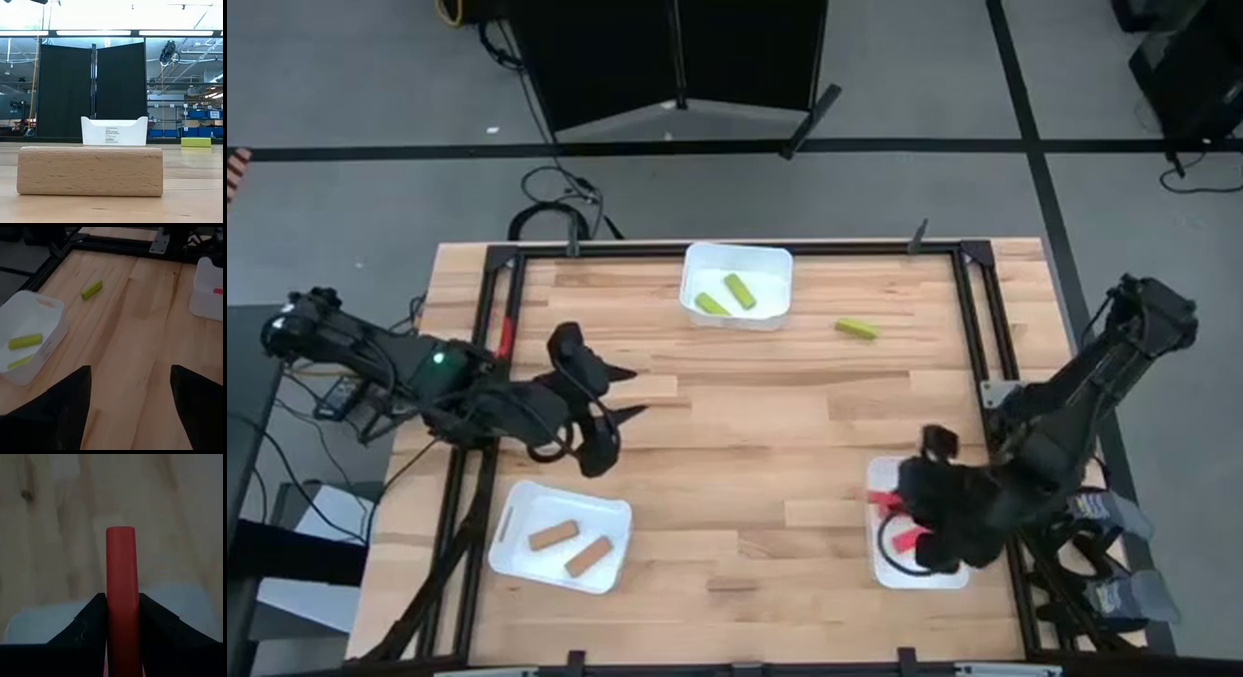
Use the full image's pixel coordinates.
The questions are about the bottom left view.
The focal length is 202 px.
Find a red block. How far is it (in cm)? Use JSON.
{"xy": [120, 578], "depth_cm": 8.8}
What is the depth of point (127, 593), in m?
0.086
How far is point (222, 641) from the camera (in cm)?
25.8
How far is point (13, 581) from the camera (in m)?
0.286
